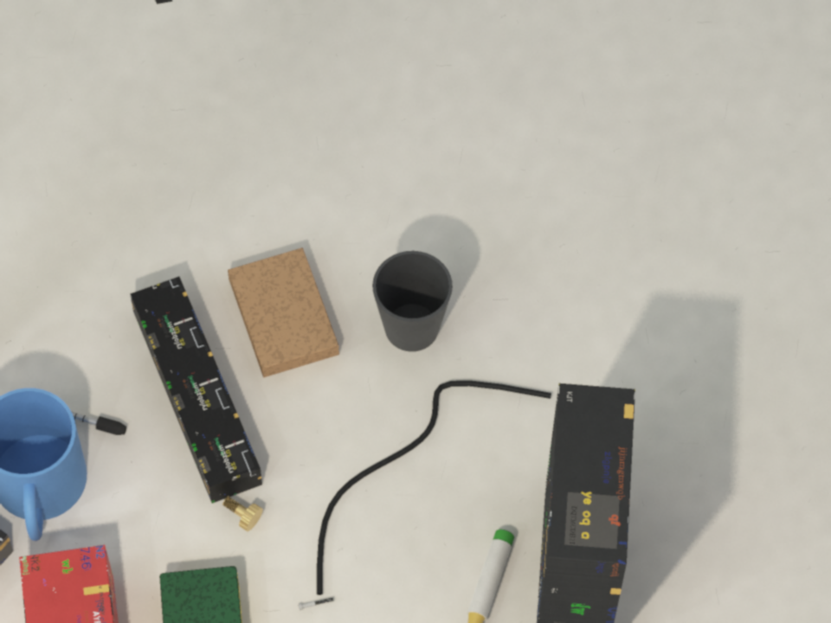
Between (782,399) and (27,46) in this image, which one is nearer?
(782,399)

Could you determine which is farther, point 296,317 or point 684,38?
point 684,38

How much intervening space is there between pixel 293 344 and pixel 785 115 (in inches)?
20.58

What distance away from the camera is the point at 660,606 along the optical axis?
7.391 feet

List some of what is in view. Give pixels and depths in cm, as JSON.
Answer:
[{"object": "bolt", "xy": [244, 512], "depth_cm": 226.4}]

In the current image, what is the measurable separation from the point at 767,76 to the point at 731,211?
0.153 m

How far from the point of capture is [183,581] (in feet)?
7.284

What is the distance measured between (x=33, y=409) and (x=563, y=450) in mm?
481

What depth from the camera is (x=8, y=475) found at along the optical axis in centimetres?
220.2

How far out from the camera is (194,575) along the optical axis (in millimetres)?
2223

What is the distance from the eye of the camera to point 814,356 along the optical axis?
236.2 cm

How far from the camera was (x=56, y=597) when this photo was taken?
217.3cm

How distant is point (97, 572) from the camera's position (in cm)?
218.3

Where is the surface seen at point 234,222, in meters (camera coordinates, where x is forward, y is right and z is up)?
(2.420, -0.167, 0.082)

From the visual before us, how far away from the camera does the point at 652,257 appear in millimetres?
2407

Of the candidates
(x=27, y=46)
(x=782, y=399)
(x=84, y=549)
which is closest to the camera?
(x=84, y=549)

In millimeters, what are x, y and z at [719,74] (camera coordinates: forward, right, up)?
(2497, 288, 224)

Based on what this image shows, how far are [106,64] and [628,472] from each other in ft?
2.351
